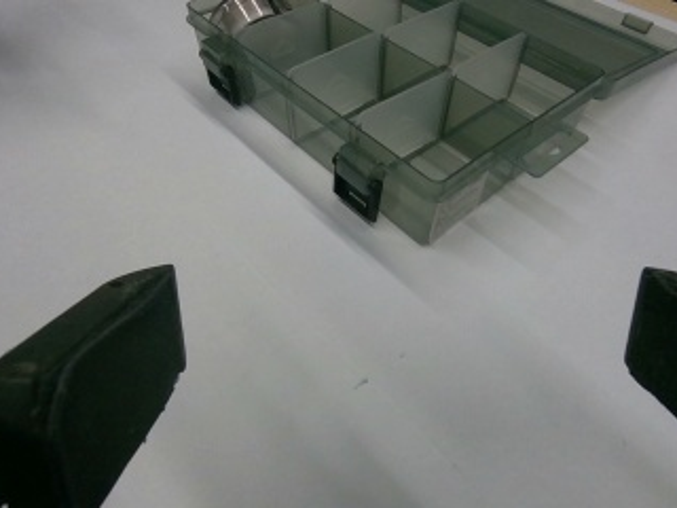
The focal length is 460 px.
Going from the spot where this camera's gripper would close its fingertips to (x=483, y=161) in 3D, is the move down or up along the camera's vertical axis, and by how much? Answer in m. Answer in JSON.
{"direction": "up", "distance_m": 0.044}

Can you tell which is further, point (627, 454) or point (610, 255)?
point (610, 255)

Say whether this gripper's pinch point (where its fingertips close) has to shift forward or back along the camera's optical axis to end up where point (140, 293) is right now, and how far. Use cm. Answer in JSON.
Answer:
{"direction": "back", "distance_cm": 3.4}

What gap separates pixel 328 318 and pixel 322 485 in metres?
0.062

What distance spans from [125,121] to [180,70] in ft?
0.185

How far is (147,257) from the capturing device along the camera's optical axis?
8.17 inches

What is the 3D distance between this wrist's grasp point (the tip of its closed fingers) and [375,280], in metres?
0.087

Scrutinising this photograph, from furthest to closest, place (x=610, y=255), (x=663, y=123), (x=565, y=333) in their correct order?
(x=663, y=123) > (x=610, y=255) > (x=565, y=333)

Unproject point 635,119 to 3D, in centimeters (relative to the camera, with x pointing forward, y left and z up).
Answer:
(26.8, -18.1, 8.2)

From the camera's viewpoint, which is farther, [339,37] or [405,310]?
[339,37]

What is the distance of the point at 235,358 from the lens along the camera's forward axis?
0.582 ft

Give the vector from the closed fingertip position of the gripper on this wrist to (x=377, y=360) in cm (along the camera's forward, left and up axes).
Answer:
(6.5, 0.0, -3.5)

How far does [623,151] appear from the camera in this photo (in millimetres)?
250

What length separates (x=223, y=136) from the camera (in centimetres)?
25.9

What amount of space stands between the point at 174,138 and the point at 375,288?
0.146 meters

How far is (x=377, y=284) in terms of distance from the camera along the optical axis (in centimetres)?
19.7

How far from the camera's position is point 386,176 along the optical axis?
0.638 feet

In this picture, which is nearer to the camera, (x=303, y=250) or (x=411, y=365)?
(x=411, y=365)

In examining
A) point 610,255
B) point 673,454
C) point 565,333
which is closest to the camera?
point 673,454

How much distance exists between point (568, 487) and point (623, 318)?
76 millimetres

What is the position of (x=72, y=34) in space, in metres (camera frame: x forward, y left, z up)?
(0.328, 0.184, 0.152)

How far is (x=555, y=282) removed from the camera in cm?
19.6

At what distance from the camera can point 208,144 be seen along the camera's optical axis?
0.255m

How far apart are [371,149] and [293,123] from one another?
6.7 centimetres

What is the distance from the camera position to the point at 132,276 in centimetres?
8.3

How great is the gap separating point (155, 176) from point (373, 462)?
17.4 centimetres

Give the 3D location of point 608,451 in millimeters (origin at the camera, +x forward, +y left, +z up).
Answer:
(154, -94, -69)
